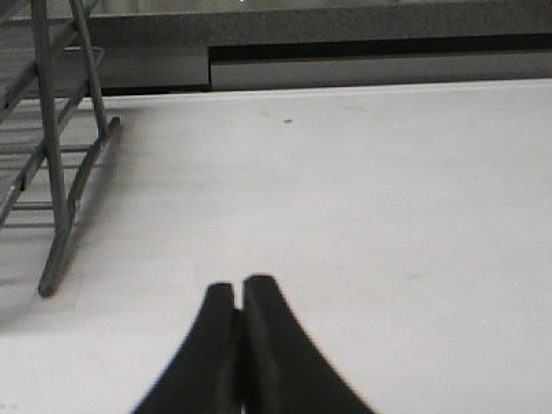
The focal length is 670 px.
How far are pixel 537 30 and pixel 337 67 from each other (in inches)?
8.42

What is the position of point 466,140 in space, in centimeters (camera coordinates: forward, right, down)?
(63.2, 17.6, -6.2)

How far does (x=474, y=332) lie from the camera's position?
16.15 inches

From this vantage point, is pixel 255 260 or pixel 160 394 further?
pixel 255 260

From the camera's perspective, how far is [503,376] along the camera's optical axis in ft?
1.252

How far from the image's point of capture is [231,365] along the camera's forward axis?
0.282ft

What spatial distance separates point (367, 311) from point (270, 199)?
149 mm

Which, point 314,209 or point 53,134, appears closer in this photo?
point 53,134

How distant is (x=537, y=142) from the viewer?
24.67 inches

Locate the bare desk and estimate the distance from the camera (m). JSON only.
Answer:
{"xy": [416, 204], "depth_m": 0.536}

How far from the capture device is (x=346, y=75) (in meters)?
0.746

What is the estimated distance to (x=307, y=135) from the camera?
645 mm

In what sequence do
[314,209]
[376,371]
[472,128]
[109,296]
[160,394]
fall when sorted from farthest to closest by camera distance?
1. [472,128]
2. [314,209]
3. [109,296]
4. [376,371]
5. [160,394]

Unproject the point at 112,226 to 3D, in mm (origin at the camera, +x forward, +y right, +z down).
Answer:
(513, -126, 15)

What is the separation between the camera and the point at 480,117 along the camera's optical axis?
2.215ft

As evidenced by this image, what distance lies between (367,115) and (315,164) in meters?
0.120

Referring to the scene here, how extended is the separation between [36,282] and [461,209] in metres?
0.317

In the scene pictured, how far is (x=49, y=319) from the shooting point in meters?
0.422
